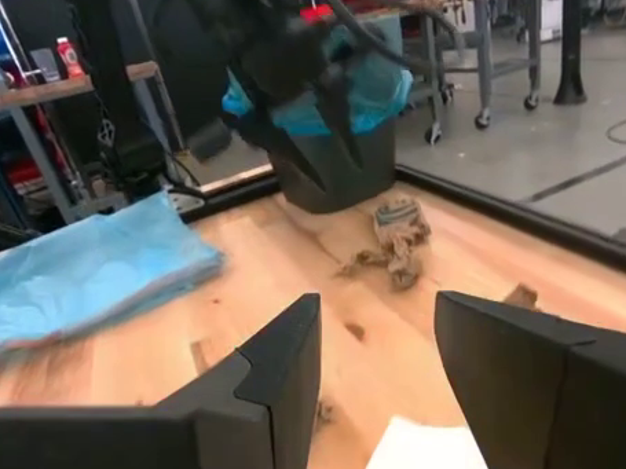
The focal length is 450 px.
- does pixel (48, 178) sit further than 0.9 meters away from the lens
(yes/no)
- Yes.
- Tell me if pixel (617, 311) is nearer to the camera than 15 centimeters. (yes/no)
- No.
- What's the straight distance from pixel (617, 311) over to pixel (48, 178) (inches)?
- 99.4 inches.
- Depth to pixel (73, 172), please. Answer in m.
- 2.973 meters.
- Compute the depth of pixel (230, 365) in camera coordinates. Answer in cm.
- 7.2 centimeters.
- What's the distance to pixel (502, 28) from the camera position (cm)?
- 395.7 centimeters.
